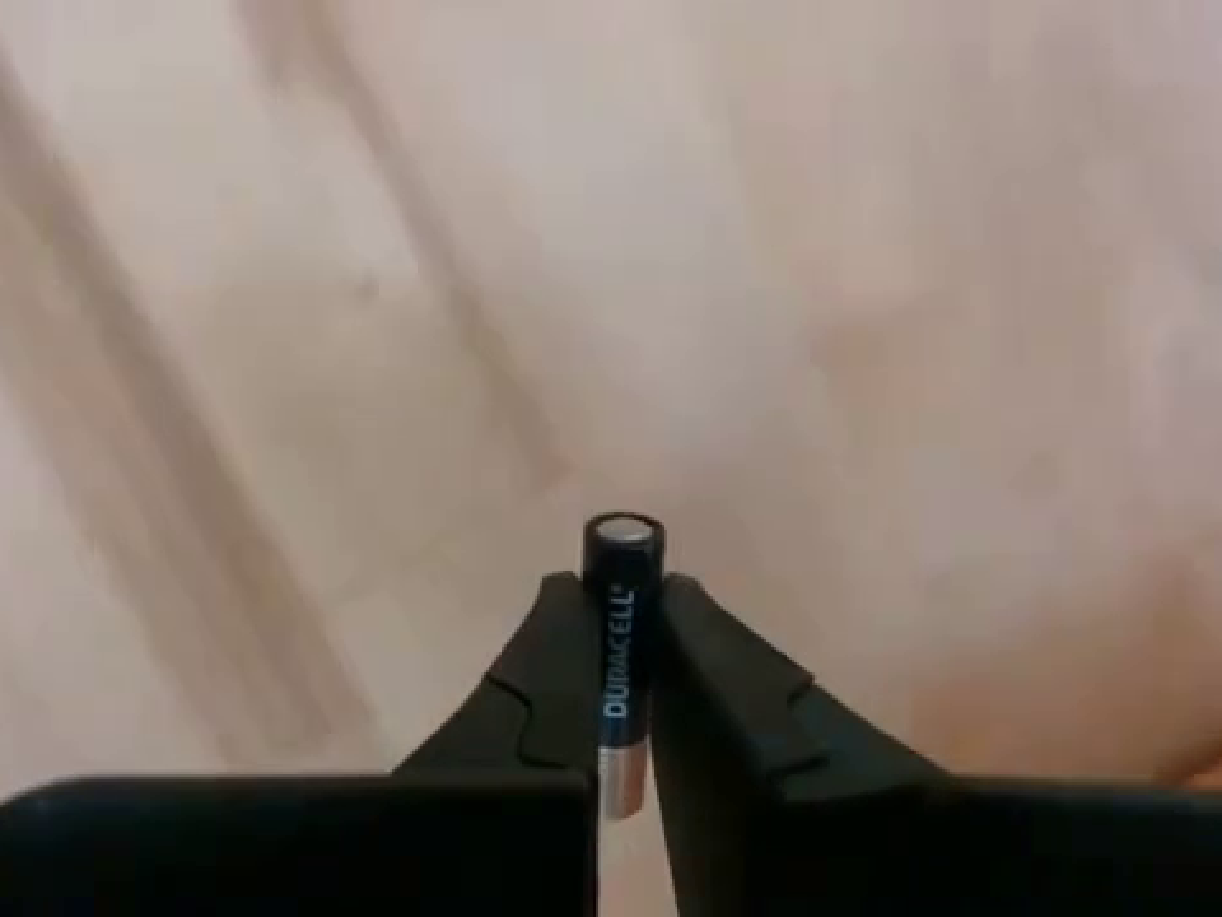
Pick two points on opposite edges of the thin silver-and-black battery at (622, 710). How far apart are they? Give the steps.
Real size ≈ 3.8 cm
Opposite edges: (622, 513), (622, 818)
Apparent size = 818 - 513 = 305 px
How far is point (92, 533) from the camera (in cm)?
12.7
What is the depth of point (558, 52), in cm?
12.5
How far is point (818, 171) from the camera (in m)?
0.130
